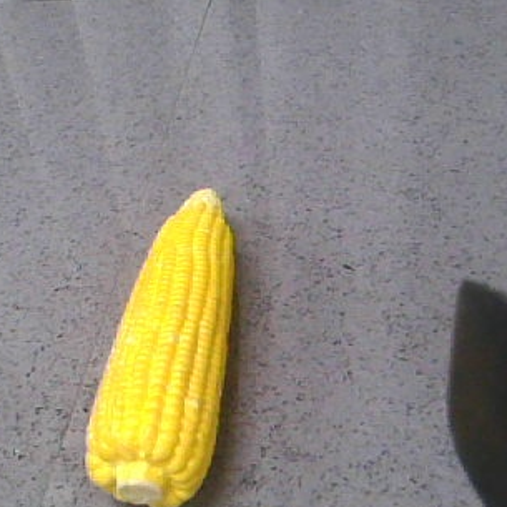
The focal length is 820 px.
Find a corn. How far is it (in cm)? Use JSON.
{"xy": [165, 353], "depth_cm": 33.5}
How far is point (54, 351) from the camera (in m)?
0.406
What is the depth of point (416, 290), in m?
0.412
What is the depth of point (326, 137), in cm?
53.3
